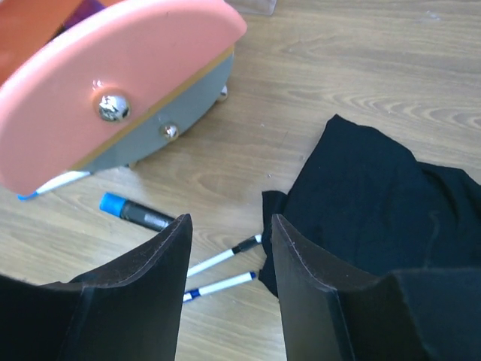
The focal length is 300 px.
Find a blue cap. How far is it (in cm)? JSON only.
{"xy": [113, 203], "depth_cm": 38.8}
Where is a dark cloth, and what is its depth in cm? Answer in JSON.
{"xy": [386, 210], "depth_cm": 32.8}
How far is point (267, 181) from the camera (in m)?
0.377
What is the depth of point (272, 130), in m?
0.387
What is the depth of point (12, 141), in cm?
17.7
